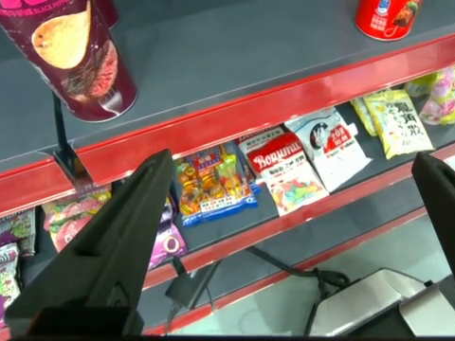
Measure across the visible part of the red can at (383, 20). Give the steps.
Physical size ≈ 6.2 cm
Opposite edges: (355, 20), (413, 20)
Size in the image = 413 - 355 = 58 px
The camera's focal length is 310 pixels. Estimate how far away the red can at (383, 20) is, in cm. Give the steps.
Depth = focal length × physical size / size in the image = 310 × 6.2 / 58 = 33.1 cm
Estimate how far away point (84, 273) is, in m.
0.074
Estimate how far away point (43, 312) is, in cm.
6.4
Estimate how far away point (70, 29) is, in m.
0.214
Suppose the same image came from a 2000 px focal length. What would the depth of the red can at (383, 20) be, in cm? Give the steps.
Depth = focal length × physical size / size in the image = 2000 × 6.2 / 58 = 213.8 cm
